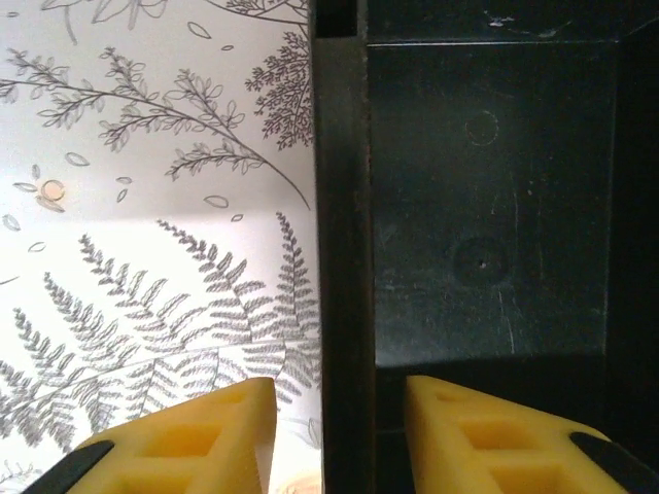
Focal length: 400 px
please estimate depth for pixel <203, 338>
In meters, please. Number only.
0.151
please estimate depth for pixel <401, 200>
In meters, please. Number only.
0.144
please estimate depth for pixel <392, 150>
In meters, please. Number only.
0.142
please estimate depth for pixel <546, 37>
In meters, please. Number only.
0.137
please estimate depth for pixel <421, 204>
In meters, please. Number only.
0.145
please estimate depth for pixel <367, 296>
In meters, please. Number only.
0.069
